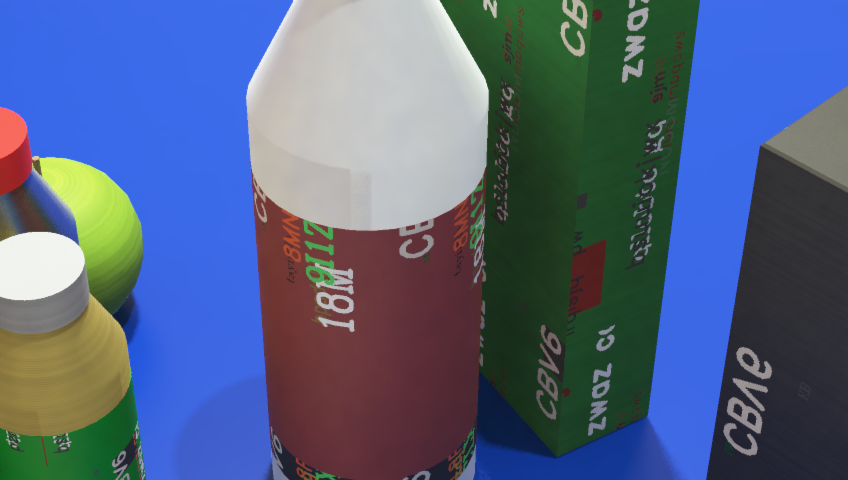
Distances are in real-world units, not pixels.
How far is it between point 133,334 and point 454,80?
216mm

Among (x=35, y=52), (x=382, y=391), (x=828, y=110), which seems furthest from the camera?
(x=35, y=52)

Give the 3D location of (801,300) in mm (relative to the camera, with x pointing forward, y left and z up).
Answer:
(471, -101, -16)

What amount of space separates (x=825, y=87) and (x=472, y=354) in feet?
0.96

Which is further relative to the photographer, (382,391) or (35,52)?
(35,52)

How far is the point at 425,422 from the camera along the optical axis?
54.5cm

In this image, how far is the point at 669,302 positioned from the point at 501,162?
0.425 ft

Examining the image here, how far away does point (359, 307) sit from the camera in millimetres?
508

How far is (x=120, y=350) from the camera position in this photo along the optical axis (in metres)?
0.53

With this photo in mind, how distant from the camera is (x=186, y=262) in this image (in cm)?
68.0

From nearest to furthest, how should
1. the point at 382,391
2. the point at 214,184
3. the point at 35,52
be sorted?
the point at 382,391
the point at 214,184
the point at 35,52

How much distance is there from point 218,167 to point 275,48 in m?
0.24

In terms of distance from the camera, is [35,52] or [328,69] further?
[35,52]

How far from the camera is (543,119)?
531 mm

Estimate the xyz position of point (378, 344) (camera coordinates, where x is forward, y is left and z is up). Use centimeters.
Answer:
(51.7, 1.3, -3.1)

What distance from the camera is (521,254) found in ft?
1.88

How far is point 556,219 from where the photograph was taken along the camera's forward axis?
0.55 meters

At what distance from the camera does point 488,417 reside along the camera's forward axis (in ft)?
2.02

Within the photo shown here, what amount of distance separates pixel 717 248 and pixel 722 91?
10.7 centimetres

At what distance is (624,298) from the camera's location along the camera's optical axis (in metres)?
0.57

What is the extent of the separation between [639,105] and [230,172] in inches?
9.78

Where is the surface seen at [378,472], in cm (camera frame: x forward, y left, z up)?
(55.3, 1.4, -7.3)
